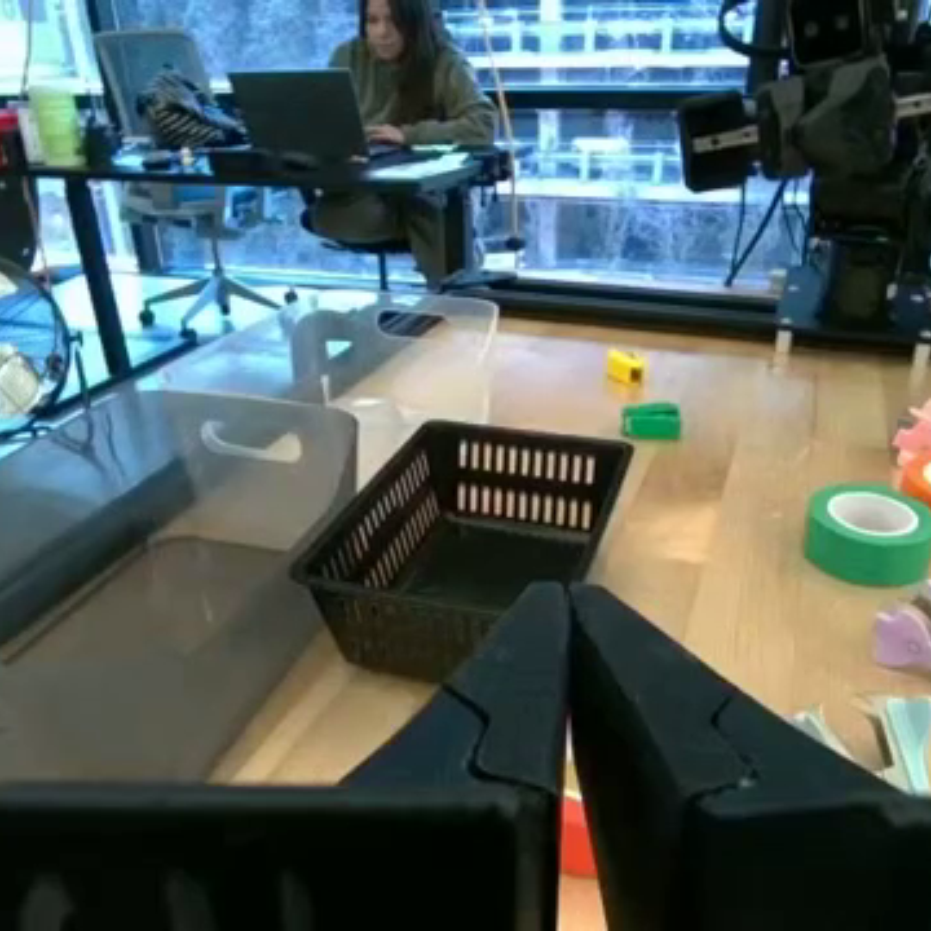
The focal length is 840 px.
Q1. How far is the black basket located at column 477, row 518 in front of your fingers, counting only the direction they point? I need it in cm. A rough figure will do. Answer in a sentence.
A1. The forward offset of the black basket located at column 477, row 518 from the gripper's fingertips along the gripper's pointing direction is 33 centimeters.

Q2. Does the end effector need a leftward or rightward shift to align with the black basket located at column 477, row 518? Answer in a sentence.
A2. The black basket located at column 477, row 518 lies to the gripper's left.

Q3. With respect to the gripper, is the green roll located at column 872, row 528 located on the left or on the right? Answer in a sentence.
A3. The side of the gripper that the green roll located at column 872, row 528 is on is the right.

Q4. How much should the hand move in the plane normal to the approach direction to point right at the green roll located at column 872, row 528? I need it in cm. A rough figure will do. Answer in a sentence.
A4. The sideways and vertical offset from the gripper's axis to the green roll located at column 872, row 528 is 19 centimeters right and 11 centimeters down.

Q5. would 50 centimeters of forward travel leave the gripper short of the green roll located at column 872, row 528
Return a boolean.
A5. false

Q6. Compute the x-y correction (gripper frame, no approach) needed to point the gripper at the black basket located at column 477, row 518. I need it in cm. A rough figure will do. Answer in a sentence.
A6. In the gripper's own frame, pointing the fingers straight at the black basket located at column 477, row 518 calls for a shift of 1 centimeter to the left and 13 centimeters down.

